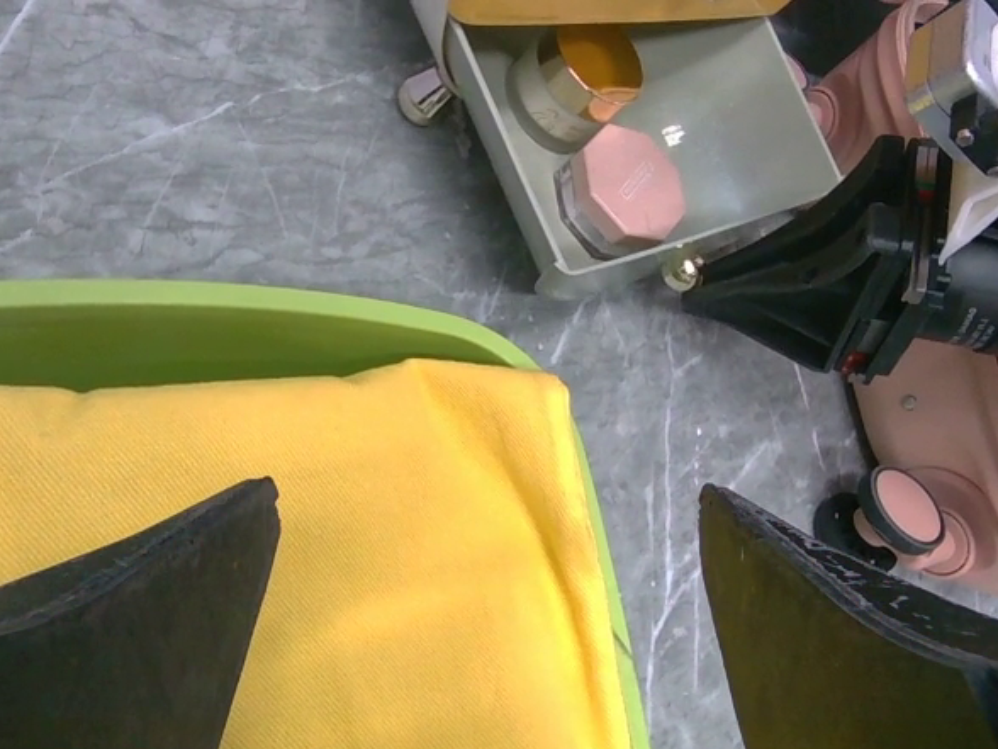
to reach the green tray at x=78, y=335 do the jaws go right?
no

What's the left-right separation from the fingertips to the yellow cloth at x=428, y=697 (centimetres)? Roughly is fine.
left by 2 centimetres

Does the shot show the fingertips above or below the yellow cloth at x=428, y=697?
above

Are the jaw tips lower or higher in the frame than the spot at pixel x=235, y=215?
lower

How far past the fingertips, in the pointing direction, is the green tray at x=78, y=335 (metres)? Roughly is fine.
around 0.07 metres

